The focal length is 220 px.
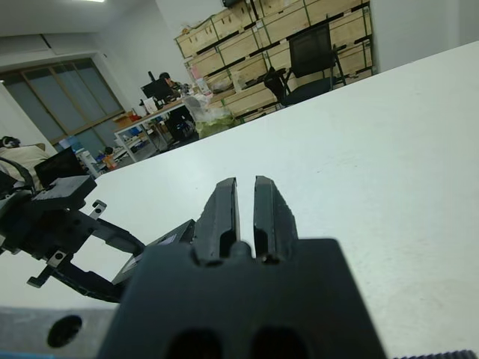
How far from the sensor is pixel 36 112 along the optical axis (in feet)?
11.108

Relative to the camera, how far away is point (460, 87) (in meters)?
0.344

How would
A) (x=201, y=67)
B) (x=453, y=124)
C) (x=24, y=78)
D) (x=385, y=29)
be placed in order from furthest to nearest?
1. (x=24, y=78)
2. (x=201, y=67)
3. (x=385, y=29)
4. (x=453, y=124)

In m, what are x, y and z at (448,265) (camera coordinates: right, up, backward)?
(0.141, -0.052, -0.153)

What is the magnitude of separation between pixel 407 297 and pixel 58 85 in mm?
5268

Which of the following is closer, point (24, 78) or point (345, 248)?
point (345, 248)

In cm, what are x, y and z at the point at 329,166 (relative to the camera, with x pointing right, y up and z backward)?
(11.6, 3.6, -31.4)

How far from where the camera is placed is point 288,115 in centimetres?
58.7

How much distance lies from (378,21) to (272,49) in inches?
40.04

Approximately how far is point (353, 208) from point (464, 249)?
0.303 feet

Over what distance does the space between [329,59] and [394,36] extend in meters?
0.630

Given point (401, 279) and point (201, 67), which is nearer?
point (401, 279)

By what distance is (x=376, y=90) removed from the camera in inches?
18.97

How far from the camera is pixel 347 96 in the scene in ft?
1.703

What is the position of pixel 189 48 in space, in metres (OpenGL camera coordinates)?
(-0.688, 1.707, -2.643)

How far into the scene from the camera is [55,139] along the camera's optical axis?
355.4 cm

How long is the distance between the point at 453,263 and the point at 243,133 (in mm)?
529

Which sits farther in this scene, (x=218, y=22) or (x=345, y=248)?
(x=218, y=22)

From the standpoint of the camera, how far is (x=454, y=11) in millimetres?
1777

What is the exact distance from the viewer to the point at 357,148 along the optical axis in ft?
1.065

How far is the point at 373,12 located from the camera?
197.6 cm

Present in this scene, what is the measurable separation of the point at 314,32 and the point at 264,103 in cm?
77.3

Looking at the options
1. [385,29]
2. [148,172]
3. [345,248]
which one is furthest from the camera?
[385,29]
